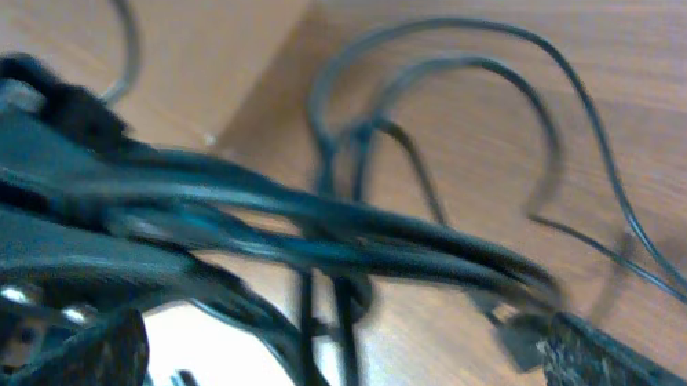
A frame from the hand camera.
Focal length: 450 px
Guess how far the spot at pixel 474,173 is from the lens. I need it in centimeters. 54.8
Guess how far the spot at pixel 640,186 is from the lens. I need it in centimeters. 42.5
Guess how far the spot at pixel 416,101 is from the lens. I need it in centimeters. 66.6
Guess how far the spot at pixel 15,224 is from the lens. I need it in centimeters. 11.5
Guess how far the spot at pixel 423,378 is from the lens. I need it in centimeters. 47.4
